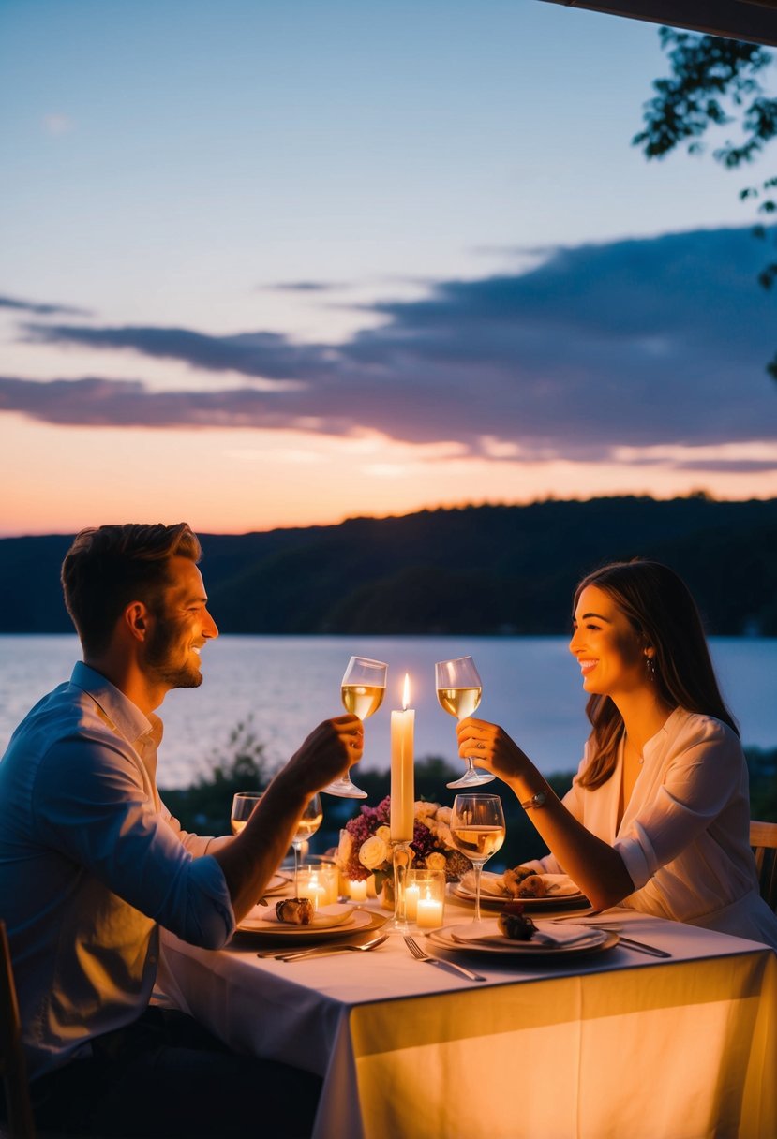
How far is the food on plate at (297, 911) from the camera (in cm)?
203.7
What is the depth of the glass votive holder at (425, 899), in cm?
219.1
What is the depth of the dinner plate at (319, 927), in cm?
198.7
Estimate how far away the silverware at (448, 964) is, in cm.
184.9
